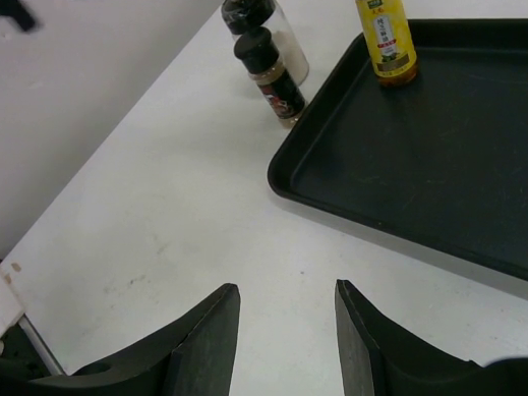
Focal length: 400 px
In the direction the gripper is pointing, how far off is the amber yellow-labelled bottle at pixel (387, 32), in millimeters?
It's 297mm.

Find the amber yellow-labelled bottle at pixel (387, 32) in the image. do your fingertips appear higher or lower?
The fingertips are lower in the image.

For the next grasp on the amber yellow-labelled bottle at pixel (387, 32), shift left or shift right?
Easy: right.

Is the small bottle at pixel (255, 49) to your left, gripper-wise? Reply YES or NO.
YES

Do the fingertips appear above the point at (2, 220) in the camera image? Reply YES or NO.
NO.

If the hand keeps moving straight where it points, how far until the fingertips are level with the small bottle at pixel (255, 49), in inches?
Something like 11.6in.

